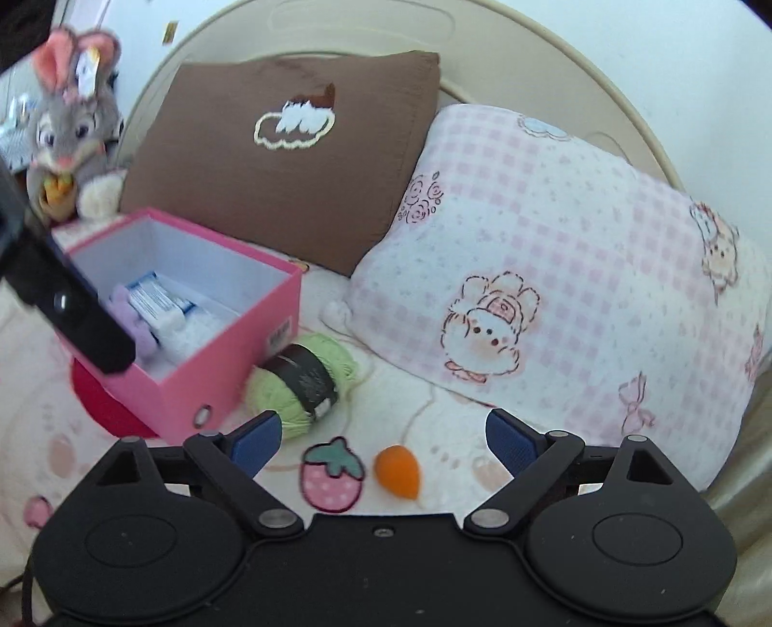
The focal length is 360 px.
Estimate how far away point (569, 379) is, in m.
0.357
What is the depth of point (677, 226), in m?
0.314
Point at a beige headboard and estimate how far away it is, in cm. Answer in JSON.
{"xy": [482, 34], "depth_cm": 38.1}
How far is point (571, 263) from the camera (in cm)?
35.9
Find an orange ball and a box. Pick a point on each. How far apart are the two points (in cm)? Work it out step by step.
Orange ball: pixel (397, 470), depth ~ 29.1 cm
Box: pixel (231, 357), depth ~ 28.3 cm
Offset across the image ~ 16.9 cm
Depth offset = 29.1 - 28.3 = 0.8 cm
Straight-line distance = sqrt(offset across the image**2 + depth offset**2) = sqrt(16.9**2 + 0.8**2) = 16.9 cm
